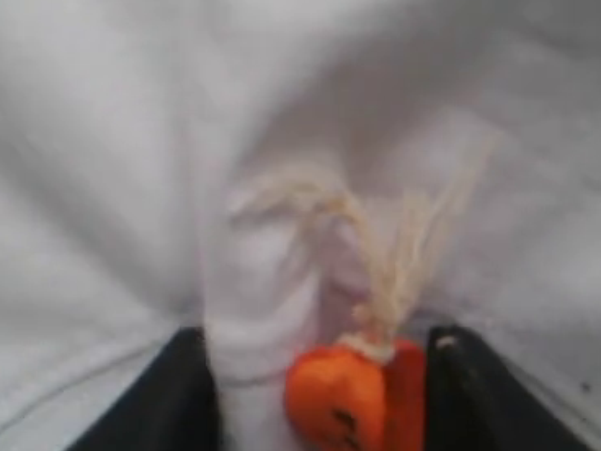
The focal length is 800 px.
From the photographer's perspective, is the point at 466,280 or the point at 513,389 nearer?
the point at 513,389

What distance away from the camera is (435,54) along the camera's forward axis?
10.5 centimetres

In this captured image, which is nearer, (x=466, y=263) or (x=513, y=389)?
(x=513, y=389)

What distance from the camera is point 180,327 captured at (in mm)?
122

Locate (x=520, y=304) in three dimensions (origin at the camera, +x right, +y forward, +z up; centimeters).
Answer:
(3.3, 12.0, -1.2)

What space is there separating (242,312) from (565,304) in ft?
0.155

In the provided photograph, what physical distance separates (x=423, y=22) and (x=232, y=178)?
0.032 m

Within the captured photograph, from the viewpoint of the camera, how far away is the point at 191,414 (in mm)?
97

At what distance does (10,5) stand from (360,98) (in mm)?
47

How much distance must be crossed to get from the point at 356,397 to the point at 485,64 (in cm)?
4.7

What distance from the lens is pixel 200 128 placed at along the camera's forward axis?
107mm

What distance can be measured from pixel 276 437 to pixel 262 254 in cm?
2.7

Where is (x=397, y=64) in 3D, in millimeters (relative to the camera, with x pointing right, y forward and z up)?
(13, 105, 21)

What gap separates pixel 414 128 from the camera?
4.36 inches

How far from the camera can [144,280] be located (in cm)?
11.9

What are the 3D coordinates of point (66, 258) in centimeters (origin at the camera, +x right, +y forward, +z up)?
(-3.4, 11.8, -0.5)

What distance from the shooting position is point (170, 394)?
0.096 m

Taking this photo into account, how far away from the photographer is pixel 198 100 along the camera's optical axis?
4.17 inches

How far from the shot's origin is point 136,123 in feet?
0.359
